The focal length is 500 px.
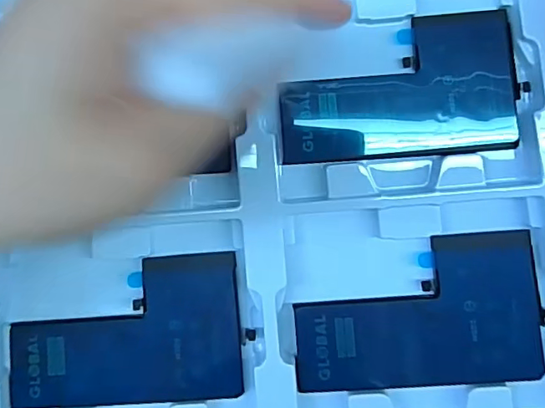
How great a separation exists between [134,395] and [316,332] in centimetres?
8.9

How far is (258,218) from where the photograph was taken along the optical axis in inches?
9.16

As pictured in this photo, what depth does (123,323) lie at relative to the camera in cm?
24.5

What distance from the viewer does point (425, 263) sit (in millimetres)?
243

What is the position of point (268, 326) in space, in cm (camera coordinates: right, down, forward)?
(-0.2, 5.3, 23.8)

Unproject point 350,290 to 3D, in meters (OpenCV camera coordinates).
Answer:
(0.036, 0.038, 0.246)

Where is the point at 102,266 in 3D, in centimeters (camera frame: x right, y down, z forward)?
(-8.0, 2.8, 24.0)

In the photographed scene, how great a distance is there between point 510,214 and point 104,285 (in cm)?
19.1

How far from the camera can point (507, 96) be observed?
9.13 inches

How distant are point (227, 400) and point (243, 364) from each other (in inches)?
0.67

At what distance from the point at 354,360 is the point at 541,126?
0.441 ft

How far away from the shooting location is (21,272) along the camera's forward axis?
0.805 feet

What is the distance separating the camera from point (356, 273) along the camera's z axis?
0.806ft

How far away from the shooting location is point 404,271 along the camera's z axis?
0.244 m

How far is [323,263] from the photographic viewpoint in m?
0.247

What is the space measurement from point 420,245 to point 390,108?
0.213 feet

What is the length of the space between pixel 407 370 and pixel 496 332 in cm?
4.3

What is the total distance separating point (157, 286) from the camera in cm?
24.3
